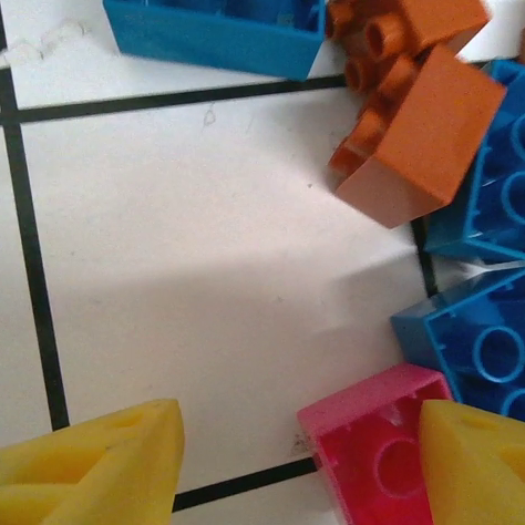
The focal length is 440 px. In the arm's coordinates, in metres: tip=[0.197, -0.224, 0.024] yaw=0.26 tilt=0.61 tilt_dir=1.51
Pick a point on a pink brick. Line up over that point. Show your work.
Pink brick: at (374, 448)
Going straight down, the gripper lands at: (282, 403)
Gap right in the picture ~ 0.018 m
Gap up in the picture ~ -0.007 m
Picture right, in the arm's axes = (cos(yaw), sin(yaw)) = (cos(0.26), sin(0.26)) = (0.966, 0.257)
Picture up, in the arm's axes = (-sin(yaw), cos(yaw)) = (-0.257, 0.966)
Move = gap right * picture right + gap up * picture up = 0.018 * (0.966, 0.257) + (-0.007) * (-0.257, 0.966) = (0.019, -0.002) m
New position = tip + move = (0.197, -0.224) + (0.019, -0.002) = (0.216, -0.226) m
Length of the move = sqrt(0.019**2 + (-0.002)**2) = 0.019 m
Lined up before moving (within 0.02 m)? 0.019 < 0.02, so yes
